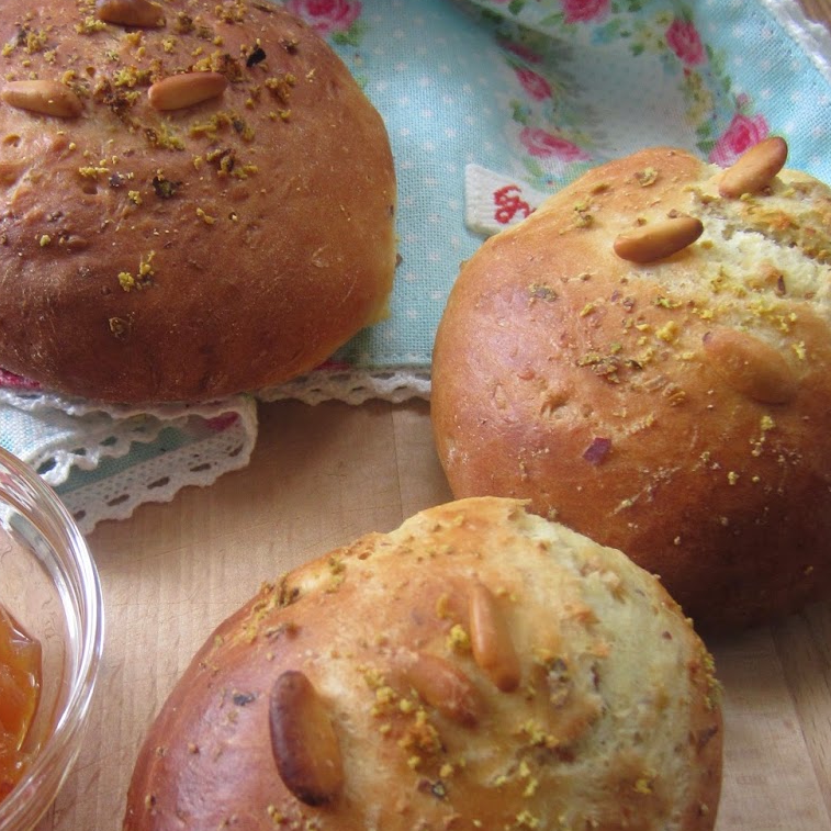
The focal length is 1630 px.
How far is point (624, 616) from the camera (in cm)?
22.3
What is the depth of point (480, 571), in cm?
22.3
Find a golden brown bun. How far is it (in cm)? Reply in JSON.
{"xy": [429, 800], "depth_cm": 20.6}
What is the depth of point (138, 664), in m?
0.269
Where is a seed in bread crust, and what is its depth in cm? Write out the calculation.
Location: (304, 740)
Opposite edges: (287, 672), (321, 804)
Span in pixels = √((321 − 287)² + (804 − 672)²) = 136 px
Actual span ≈ 1.7 cm
Depth = focal length × actual span / span in pixels = 1630 × 1.7 / 136 = 20.4 cm
